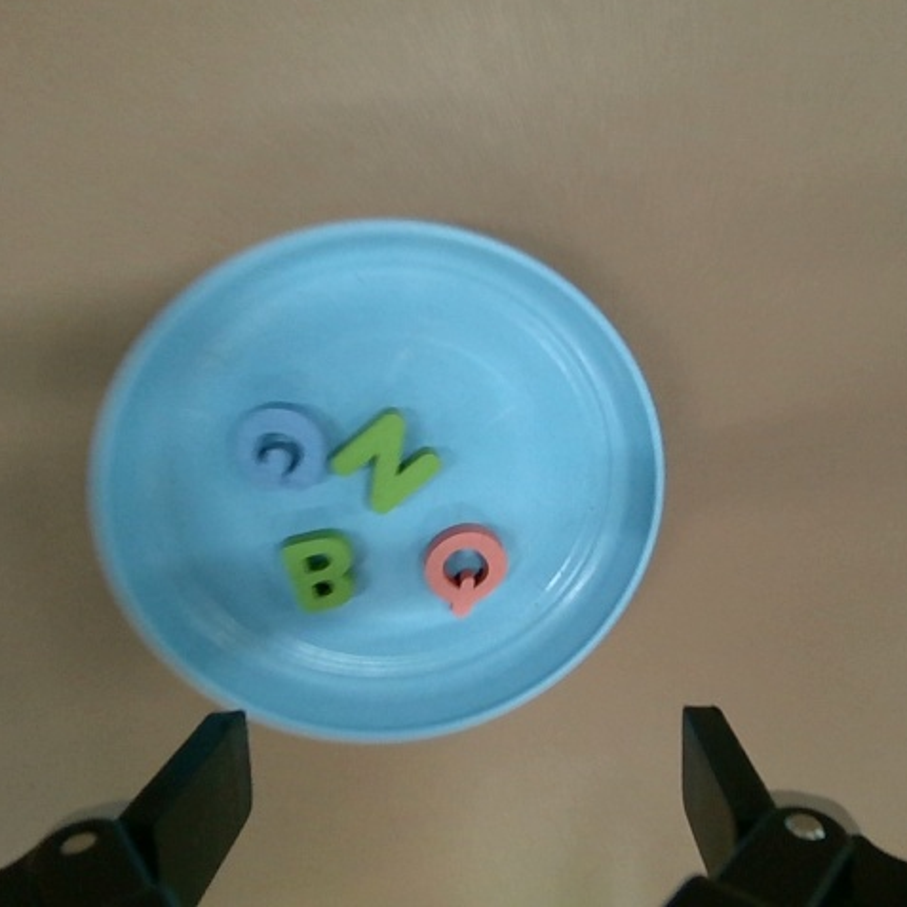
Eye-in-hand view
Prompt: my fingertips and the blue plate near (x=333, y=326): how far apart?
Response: Approximately 5.8 in.

